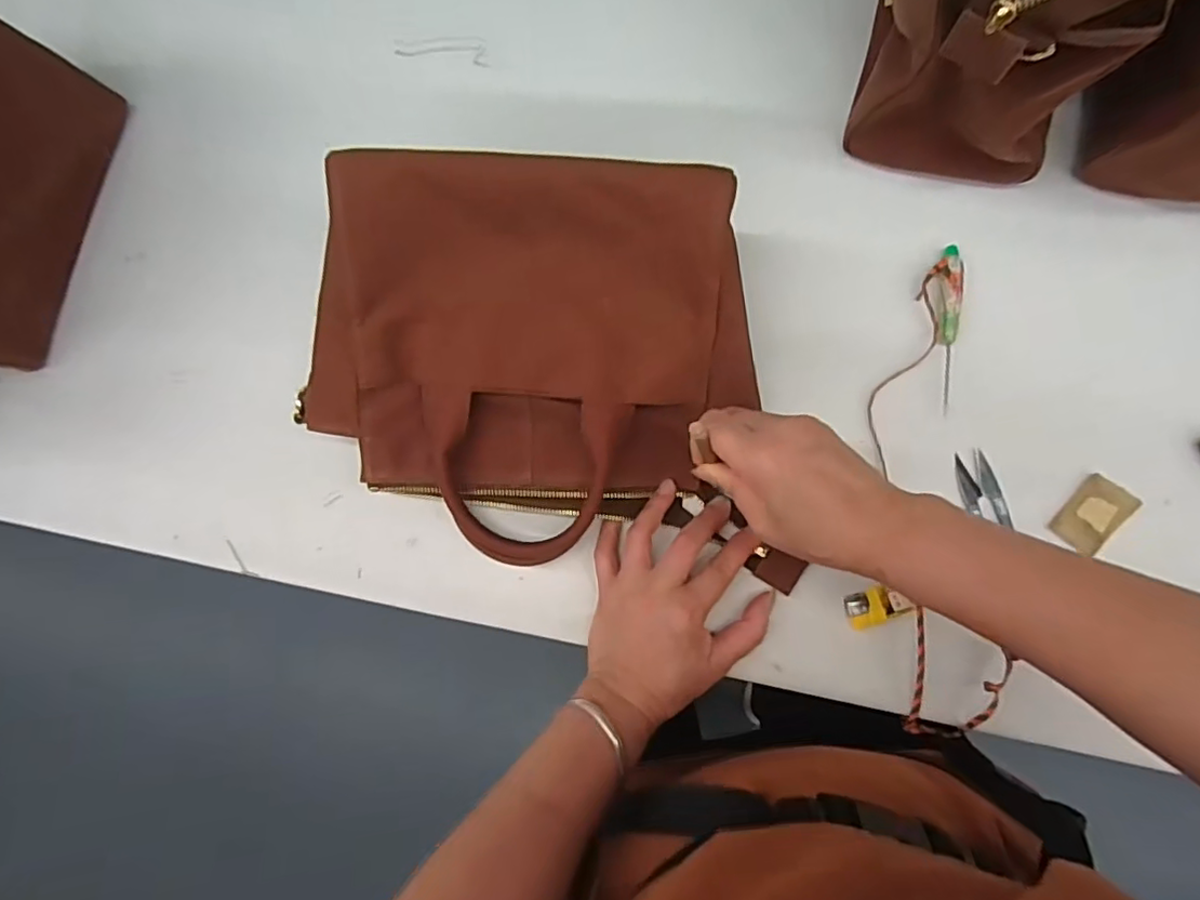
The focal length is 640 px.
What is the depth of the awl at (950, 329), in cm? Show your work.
Endpoints: (954, 243), (944, 414)
Physical size ≈ 11.5 cm
Apparent size = sqrt((954 - 944)^2 + (414 - 243)^2) = 171 px
Distance from the camera = focal length * physical size / apparent size = 640 * 11.5 / 171 = 43.0 cm
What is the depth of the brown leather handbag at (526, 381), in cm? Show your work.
Endpoints: (296, 397), (759, 393)
Physical size ≈ 28.7 cm
Apparent size = sqrt((759 - 296)^2 + (397 - 393)^2) = 463 px
Distance from the camera = focal length * physical size / apparent size = 640 * 28.7 / 463 = 39.7 cm
